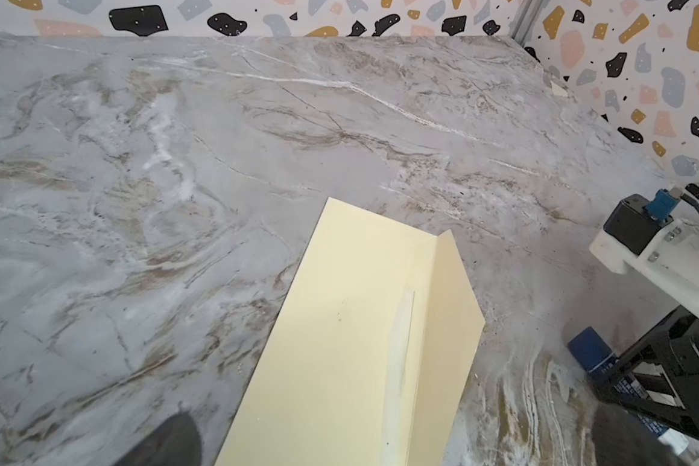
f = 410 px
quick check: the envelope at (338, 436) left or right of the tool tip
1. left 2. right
1. left
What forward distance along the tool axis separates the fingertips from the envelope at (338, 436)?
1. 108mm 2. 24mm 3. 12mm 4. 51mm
1. 108mm
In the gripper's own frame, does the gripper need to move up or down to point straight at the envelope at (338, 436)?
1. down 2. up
1. down
